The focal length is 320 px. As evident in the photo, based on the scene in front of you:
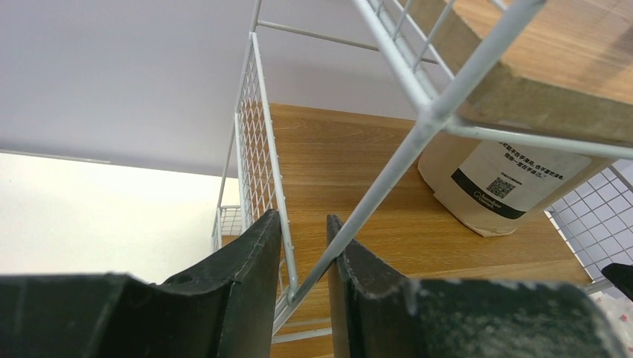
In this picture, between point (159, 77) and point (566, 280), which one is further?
point (159, 77)

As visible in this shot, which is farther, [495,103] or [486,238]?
[486,238]

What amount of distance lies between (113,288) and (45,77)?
459mm

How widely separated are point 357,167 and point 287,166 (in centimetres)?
6.1

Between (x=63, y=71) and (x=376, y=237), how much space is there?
15.36 inches

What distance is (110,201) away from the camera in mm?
443

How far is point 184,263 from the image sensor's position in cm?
42.6

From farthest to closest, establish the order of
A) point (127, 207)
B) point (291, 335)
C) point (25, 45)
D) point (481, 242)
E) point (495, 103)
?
point (127, 207) > point (25, 45) > point (481, 242) > point (291, 335) > point (495, 103)

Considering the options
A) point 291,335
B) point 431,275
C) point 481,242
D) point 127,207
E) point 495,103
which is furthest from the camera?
point 127,207

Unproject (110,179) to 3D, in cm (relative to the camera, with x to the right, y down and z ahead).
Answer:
(-29.6, -0.5, 46.4)

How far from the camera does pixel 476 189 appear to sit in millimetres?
250

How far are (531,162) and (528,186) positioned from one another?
21mm

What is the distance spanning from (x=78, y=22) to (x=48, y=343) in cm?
40.2

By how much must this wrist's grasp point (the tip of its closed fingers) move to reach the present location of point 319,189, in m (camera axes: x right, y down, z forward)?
(0.009, -0.012, 0.093)

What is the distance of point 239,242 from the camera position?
10.2cm

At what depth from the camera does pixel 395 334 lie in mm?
33

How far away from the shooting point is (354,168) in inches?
10.57

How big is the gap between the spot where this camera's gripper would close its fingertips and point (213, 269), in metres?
0.07

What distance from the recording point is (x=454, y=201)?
0.871 ft

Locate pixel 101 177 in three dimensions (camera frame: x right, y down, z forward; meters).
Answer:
(-0.307, -0.009, 0.462)

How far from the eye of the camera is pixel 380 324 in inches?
1.50

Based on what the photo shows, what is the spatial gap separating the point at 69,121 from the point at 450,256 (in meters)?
0.48

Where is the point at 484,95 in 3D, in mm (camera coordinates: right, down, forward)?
(39, -20, 73)

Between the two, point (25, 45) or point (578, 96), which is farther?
point (25, 45)

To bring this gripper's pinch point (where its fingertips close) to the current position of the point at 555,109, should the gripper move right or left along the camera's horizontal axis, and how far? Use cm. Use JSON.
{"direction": "right", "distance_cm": 6.3}

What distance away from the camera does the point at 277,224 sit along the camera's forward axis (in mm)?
126

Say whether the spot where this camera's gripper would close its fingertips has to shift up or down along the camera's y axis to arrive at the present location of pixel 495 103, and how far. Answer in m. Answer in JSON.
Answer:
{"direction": "up", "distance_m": 0.035}
